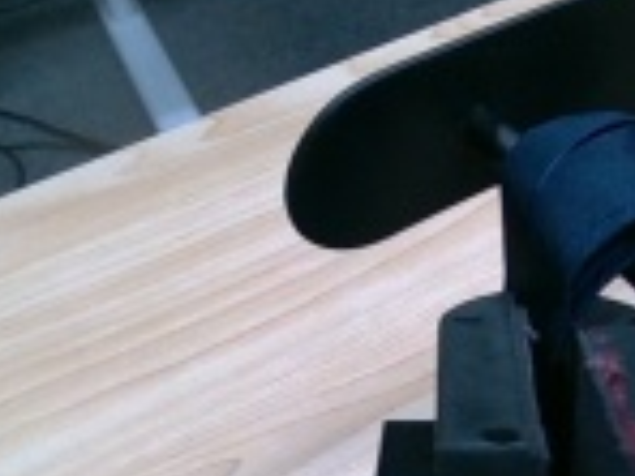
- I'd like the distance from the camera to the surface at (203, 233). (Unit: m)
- around 0.382 meters
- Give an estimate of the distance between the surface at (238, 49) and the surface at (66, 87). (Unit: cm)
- around 27.7 centimeters
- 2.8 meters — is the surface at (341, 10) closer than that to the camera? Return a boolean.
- true
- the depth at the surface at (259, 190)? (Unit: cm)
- around 39.4 centimeters
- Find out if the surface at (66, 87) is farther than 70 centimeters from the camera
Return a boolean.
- true
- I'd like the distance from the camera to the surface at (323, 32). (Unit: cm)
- around 159.4 centimeters
